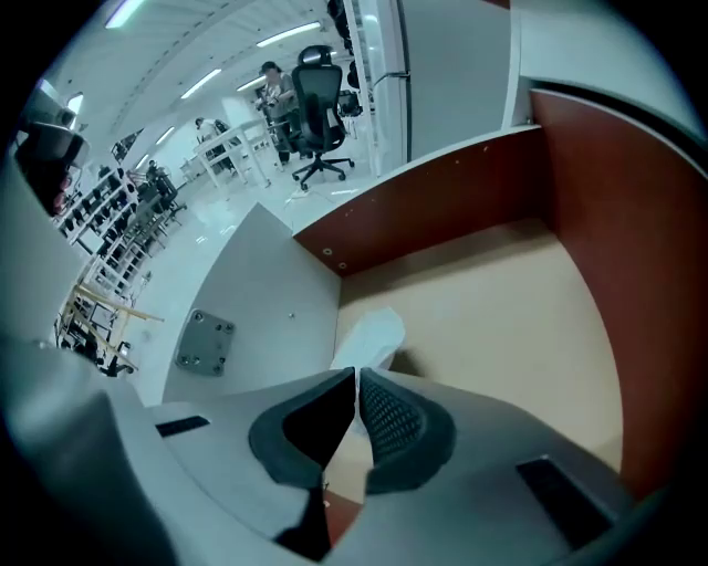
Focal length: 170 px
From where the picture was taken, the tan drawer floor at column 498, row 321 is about 13.5 cm away.
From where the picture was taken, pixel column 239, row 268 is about 14.3 cm away.
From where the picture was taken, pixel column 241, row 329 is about 13.1 cm away.
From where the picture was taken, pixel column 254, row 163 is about 148.5 cm away.
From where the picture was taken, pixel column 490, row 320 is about 14.0 cm away.
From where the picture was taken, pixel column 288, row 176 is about 178.1 cm away.
